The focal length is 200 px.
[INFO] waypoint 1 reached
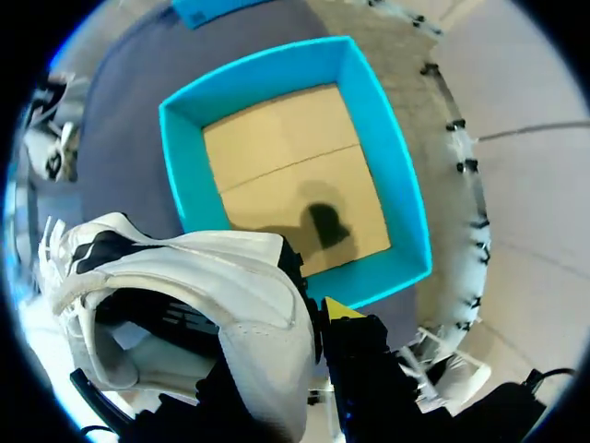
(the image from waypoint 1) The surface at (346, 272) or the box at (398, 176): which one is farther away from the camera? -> the surface at (346, 272)
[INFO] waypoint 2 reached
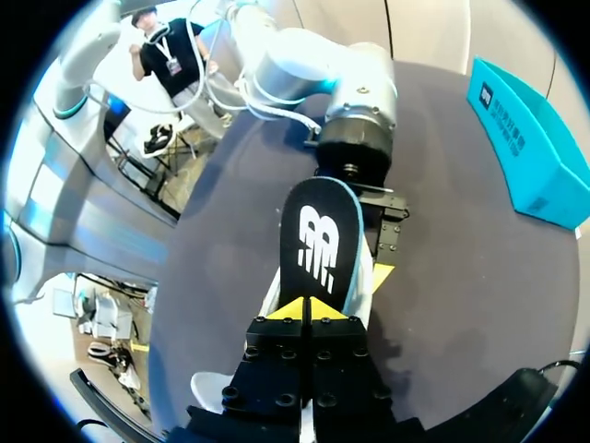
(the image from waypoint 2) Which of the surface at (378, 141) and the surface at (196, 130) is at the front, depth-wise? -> the surface at (378, 141)
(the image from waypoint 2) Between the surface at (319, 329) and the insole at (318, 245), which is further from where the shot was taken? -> the insole at (318, 245)
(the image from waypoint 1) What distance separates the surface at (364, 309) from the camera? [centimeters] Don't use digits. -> forty centimetres
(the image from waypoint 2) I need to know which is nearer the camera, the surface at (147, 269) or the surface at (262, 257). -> the surface at (262, 257)
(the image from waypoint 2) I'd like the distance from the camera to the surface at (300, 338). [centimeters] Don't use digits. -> seven centimetres
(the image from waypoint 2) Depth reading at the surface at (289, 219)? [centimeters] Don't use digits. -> thirteen centimetres
